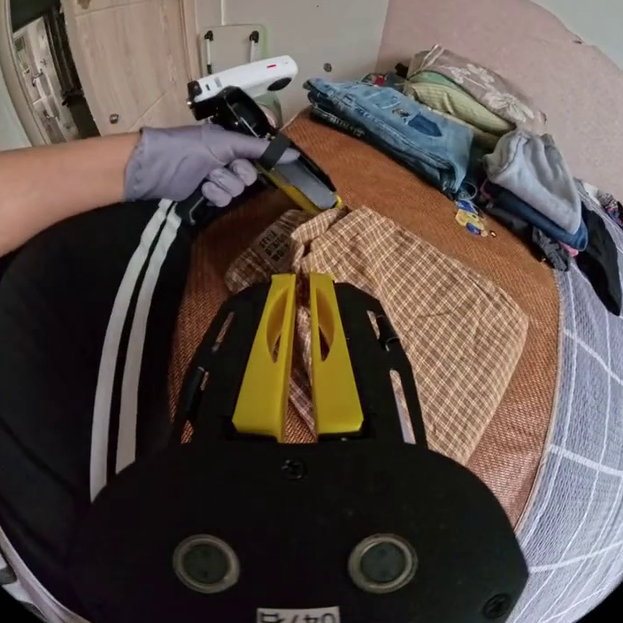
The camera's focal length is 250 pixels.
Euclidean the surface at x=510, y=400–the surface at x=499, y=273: 19.6 centimetres
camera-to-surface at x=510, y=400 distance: 25.3 centimetres
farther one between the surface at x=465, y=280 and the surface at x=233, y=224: The surface at x=233, y=224
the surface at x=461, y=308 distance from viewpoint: 28.4 centimetres
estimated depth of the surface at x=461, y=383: 25.1 centimetres
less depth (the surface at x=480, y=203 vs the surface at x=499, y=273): The surface at x=499, y=273
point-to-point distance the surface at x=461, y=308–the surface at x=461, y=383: 9.5 centimetres
